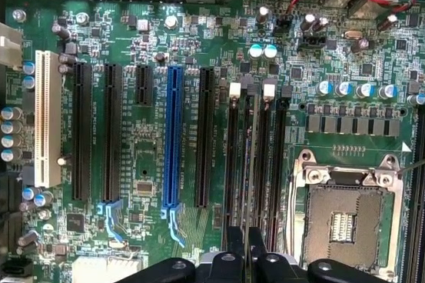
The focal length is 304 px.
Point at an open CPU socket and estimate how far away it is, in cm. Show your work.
Pixel: (347, 220)
Endpoints: (288, 208), (399, 218)
Size in the image = √((399 - 288)² + (218 - 208)²) = 111 px
Physical size ≈ 7.6 cm
Depth = focal length × physical size / size in the image = 304 × 7.6 / 111 = 20.8 cm
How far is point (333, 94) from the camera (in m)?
0.198
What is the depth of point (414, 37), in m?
0.194
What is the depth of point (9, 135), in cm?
19.6
